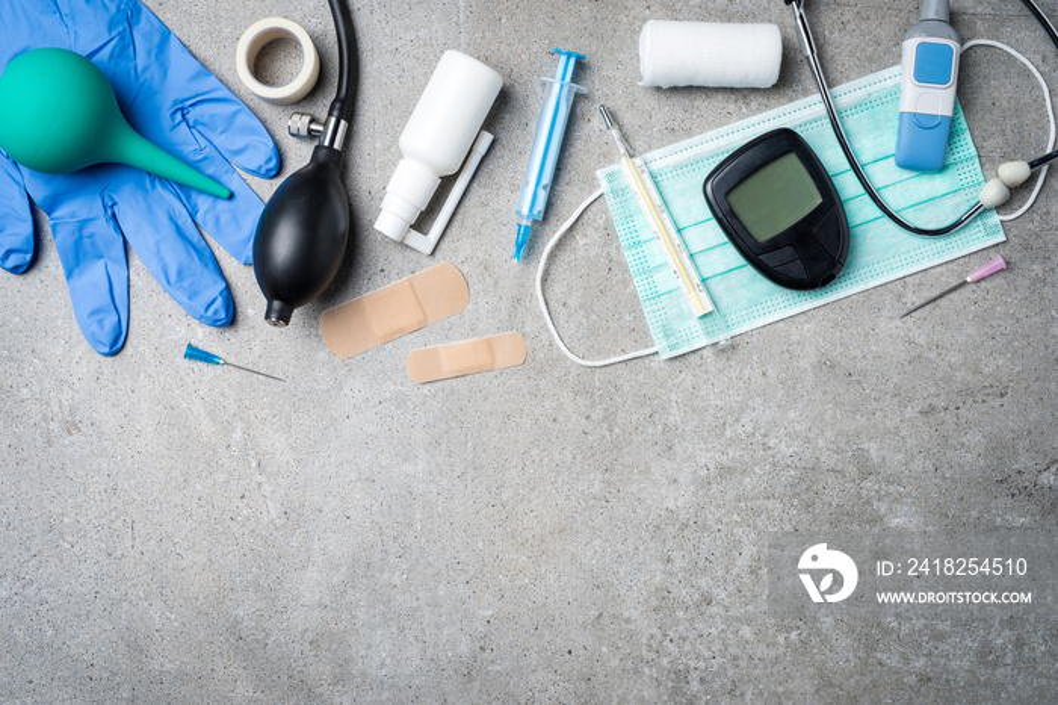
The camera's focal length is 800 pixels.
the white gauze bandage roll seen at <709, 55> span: 6.6 centimeters
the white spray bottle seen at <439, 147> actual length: 9.2 centimeters
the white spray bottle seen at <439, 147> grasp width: 3.9 centimeters
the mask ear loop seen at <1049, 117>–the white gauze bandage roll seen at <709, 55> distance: 17.4 centimeters
